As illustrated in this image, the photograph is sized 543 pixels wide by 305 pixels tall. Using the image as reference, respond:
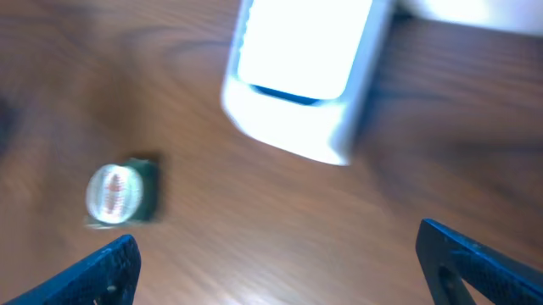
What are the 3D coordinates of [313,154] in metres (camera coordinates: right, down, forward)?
(0.035, 0.003, 0.217)

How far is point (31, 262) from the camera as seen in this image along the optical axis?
1.071ft

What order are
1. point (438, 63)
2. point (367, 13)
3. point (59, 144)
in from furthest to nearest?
1. point (59, 144)
2. point (438, 63)
3. point (367, 13)

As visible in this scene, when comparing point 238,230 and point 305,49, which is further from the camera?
point 238,230

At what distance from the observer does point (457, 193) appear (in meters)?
0.19

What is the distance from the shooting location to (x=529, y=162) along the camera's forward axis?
0.18 m

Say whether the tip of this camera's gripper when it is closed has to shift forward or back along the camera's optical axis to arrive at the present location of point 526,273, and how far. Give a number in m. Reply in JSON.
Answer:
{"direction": "back", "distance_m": 0.032}

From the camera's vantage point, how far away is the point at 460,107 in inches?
8.12

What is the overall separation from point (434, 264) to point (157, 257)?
0.824 feet

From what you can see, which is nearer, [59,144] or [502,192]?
[502,192]

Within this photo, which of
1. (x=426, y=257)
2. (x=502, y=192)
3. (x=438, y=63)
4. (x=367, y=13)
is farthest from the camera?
(x=438, y=63)

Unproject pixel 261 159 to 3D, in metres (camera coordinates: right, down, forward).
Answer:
(-0.007, 0.008, 0.254)

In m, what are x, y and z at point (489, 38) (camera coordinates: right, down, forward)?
(0.171, -0.087, 0.211)

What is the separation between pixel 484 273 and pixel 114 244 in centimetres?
10.1

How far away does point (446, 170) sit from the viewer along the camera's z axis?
0.20 m

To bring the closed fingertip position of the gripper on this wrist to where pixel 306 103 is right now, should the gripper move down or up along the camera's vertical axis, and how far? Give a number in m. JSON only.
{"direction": "up", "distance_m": 0.066}

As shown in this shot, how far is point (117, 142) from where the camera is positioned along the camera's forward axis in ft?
1.07

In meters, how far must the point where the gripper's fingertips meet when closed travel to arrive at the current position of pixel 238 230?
0.15

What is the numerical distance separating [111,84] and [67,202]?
15.8cm

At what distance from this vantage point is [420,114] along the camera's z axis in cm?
21.5

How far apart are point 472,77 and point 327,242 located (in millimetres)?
169

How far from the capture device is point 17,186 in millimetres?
374

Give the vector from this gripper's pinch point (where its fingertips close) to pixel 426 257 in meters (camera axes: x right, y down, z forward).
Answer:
(0.051, 0.000, -0.006)

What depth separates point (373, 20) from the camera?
0.17m

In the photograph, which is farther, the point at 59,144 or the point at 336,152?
the point at 59,144

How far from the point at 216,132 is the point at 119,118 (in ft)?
0.47

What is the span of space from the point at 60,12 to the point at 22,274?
0.40 metres
